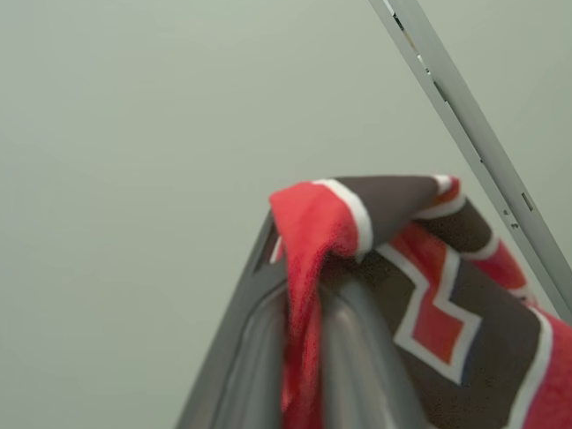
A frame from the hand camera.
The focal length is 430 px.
The distance from the camera to the point at (212,261) is 497 mm.
From the look of it, the point at (229,33) is 524 mm from the camera.
The estimated depth of the point at (69,141) from the camera is 441 mm.
The direct distance between the point at (69,141) and the point at (229,33) works out to 233 mm.
